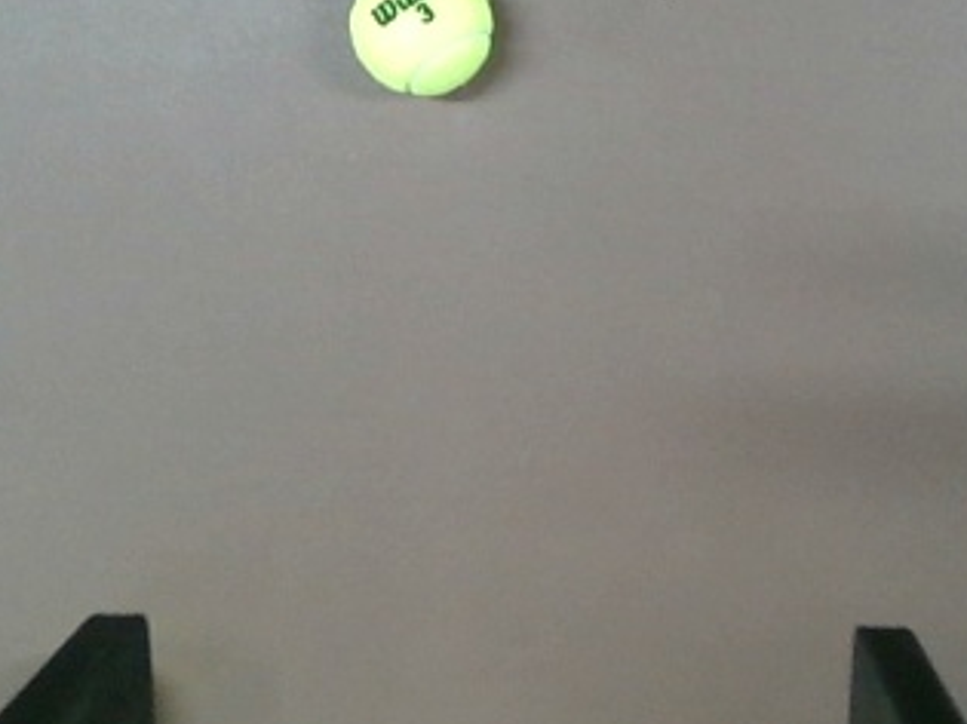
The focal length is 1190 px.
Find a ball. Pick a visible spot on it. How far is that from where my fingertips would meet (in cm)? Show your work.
Where the fingertips would meet: pixel (502, 692), depth ≈ 16.4 cm
Ball: pixel (419, 29), depth ≈ 56.1 cm
Ahead = object depth - fingertip depth = 56.1 - 16.4 = 39.7 cm
Right of the fingertips ≈ -6.4 cm
Down from the fingertips ≈ -16.3 cm
Distance = √(ahead² + right² + down²) = √(39.7² + (-6.4)² + (-16.3)²) = 43.4 cm
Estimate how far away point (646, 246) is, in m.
0.631
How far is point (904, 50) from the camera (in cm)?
61.5
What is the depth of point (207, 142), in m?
0.628
